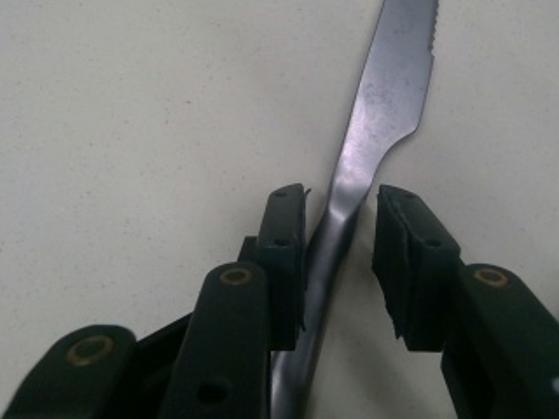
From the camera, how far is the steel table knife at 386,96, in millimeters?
I'd say 114 millimeters.
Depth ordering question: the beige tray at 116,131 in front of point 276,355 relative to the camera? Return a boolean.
false
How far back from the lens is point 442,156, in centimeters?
The camera is 10.9 centimeters from point 442,156.
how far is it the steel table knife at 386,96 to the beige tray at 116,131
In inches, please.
About 3.3 inches, straight-line.
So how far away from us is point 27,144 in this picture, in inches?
That's 4.8 inches.
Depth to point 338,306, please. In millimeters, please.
Somewhere near 105 millimeters.
